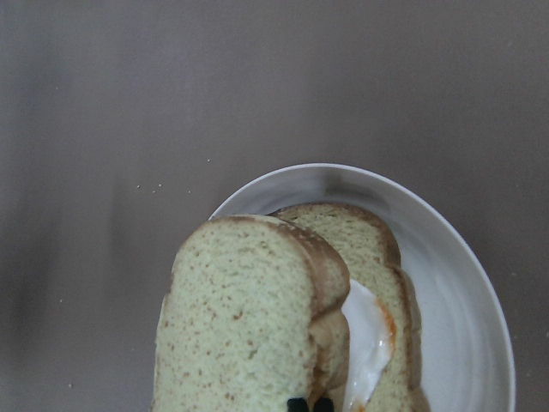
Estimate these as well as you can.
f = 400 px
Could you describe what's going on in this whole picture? A round white plate sits on a plain grey-brown surface with a few crumbs scattered on it. Two slices of brown-crusted bread are at the plate, one in front of the other, with something white and glossy with an orange-brown edge on the rear slice. Small dark tips poke in at the bottom of the view.
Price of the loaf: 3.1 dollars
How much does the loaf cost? The loaf costs 3.1 dollars.
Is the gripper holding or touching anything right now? Only the dark tips of the gripper show at the bottom edge, and they appear to be at a slice of bread.
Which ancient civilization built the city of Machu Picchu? Machu Picchu was built by the Inca.
Any idea how far the egg at [364, 330] is from the surface at [371, 211]? A rough figure will do. ~7 cm.
